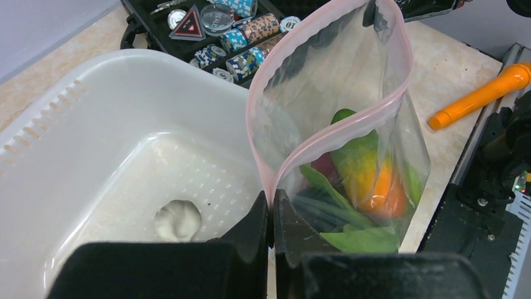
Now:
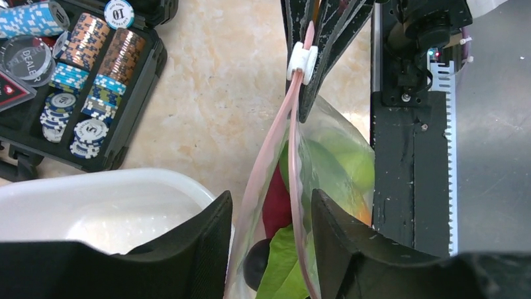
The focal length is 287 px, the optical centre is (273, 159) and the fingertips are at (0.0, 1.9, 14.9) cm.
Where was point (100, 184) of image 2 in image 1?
[228, 92]
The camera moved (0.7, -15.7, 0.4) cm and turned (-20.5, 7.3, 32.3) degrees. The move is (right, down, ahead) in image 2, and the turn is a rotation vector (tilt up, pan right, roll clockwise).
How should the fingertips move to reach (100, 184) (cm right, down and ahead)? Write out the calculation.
In image 1: (228, 92)
Lens distortion: small
With the camera's turn undone = (228, 92) rotated by (20.5, -7.3, -32.3) degrees = (115, 25)
Disparity in y = 25 - 184 = -159 px
Pixels from centre = 25 - 159 = -134 px
Depth = (focal length · move down - pixels from centre · move ahead) / disparity = (287 · (-15.7) - (-134) · 0.4) / (-159) = (-4505.9 - (-53.6)) / (-159) = -4452.3 / (-159) = 28.0 cm
Right of the camera ≈ -17.0 cm
Down from the camera ≈ 2.5 cm
Offset = (right, down, depth) - fingertips = (-17.0, 2.5, 28.0) - (0.0, 1.9, 14.9) = (-17.0, 0.6, 13.1) cm
Between the fingers? no
